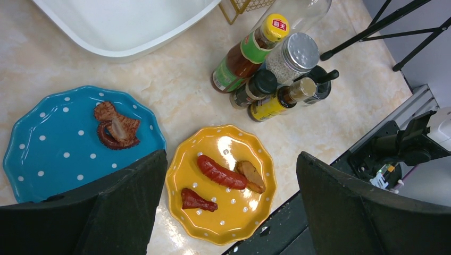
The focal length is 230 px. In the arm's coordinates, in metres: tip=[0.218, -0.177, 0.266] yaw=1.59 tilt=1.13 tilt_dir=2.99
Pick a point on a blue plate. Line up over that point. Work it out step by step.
Blue plate: at (57, 159)
Going straight down, the gripper lands at: (177, 171)
Gap right in the picture ~ -0.168 m
Gap up in the picture ~ 0.013 m
Picture right, in the arm's axes = (cos(yaw), sin(yaw)) = (cos(1.59), sin(1.59)) = (-0.019, 1.000)
Picture up, in the arm's axes = (-sin(yaw), cos(yaw)) = (-1.000, -0.019)
Move = gap right * picture right + gap up * picture up = -0.168 * (-0.019, 1.000) + 0.013 * (-1.000, -0.019) = (-0.010, -0.168) m
Target = tip + move = (0.218, -0.177) + (-0.010, -0.168) = (0.208, -0.345) m
Distance to move = sqrt((-0.010)**2 + (-0.168)**2) = 0.168 m
Lined up before the move (within 0.02 m)? 0.168 >= 0.02, so no
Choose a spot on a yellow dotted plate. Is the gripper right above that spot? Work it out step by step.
Yellow dotted plate: at (226, 226)
Going straight down, the gripper lands at: (177, 171)
Gap right in the picture ~ 0.086 m
Gap up in the picture ~ -0.089 m
Picture right, in the arm's axes = (cos(yaw), sin(yaw)) = (cos(1.59), sin(1.59)) = (-0.019, 1.000)
Picture up, in the arm's axes = (-sin(yaw), cos(yaw)) = (-1.000, -0.019)
Move = gap right * picture right + gap up * picture up = 0.086 * (-0.019, 1.000) + (-0.089) * (-1.000, -0.019) = (0.087, 0.088) m
Target = tip + move = (0.218, -0.177) + (0.087, 0.088) = (0.305, -0.089) m
Distance to move = sqrt(0.087**2 + 0.088**2) = 0.124 m
Lined up (within 0.02 m)? 0.124 >= 0.02, so no
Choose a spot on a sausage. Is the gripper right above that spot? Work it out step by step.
Sausage: at (229, 179)
Going straight down, the gripper lands at: (177, 171)
Gap right in the picture ~ 0.080 m
Gap up in the picture ~ -0.012 m
Picture right, in the arm's axes = (cos(yaw), sin(yaw)) = (cos(1.59), sin(1.59)) = (-0.019, 1.000)
Picture up, in the arm's axes = (-sin(yaw), cos(yaw)) = (-1.000, -0.019)
Move = gap right * picture right + gap up * picture up = 0.080 * (-0.019, 1.000) + (-0.012) * (-1.000, -0.019) = (0.010, 0.080) m
Target = tip + move = (0.218, -0.177) + (0.010, 0.080) = (0.228, -0.097) m
Distance to move = sqrt(0.010**2 + 0.080**2) = 0.081 m
Lined up (within 0.02 m)? 0.081 >= 0.02, so no
